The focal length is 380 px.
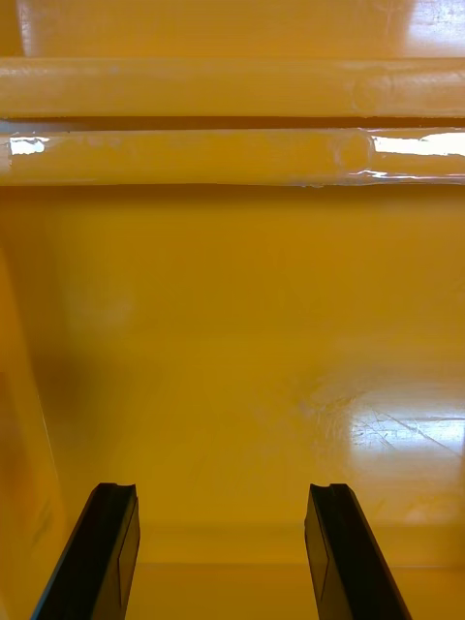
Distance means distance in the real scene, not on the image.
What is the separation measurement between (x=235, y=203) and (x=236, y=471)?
167 mm

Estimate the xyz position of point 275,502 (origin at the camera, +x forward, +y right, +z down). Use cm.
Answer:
(25.5, 3.4, 12.9)

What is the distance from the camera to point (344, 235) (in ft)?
0.621

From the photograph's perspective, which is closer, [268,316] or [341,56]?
[341,56]

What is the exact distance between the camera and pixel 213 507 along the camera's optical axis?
258 millimetres

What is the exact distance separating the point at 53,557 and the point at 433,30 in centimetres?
35.2

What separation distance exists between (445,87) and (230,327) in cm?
13.8

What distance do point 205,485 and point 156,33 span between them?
0.250 m

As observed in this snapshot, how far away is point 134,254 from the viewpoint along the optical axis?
7.63 inches

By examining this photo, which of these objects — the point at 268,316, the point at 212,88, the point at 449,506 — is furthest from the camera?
the point at 449,506

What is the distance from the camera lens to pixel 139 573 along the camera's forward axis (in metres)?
0.279

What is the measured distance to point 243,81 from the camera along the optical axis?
107 mm

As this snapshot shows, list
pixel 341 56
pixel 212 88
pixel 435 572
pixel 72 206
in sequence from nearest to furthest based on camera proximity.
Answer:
pixel 212 88, pixel 341 56, pixel 72 206, pixel 435 572

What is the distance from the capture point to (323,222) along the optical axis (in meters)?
0.187

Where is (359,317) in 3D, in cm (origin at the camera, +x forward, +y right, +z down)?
(20.5, 7.3, 0.4)

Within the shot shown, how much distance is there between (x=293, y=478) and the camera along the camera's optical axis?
0.813 feet

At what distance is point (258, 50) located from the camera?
160 millimetres

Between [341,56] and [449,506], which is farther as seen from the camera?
[449,506]

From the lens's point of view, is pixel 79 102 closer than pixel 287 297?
Yes

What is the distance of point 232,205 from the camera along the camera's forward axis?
0.184 metres

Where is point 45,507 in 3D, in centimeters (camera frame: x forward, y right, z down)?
(23.8, -11.3, 12.4)

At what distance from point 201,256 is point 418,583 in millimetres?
281

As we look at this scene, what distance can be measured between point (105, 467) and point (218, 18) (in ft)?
0.824
